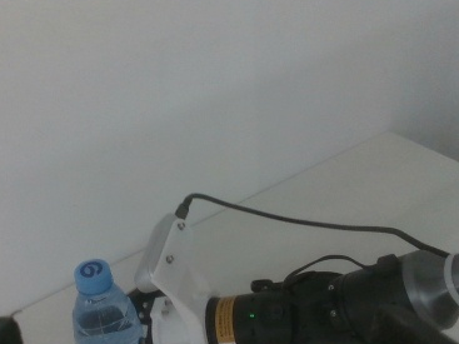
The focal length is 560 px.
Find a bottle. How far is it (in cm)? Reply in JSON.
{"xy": [106, 320], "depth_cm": 48.4}
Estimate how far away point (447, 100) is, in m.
0.962
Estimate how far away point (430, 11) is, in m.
0.826
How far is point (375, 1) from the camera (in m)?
0.754
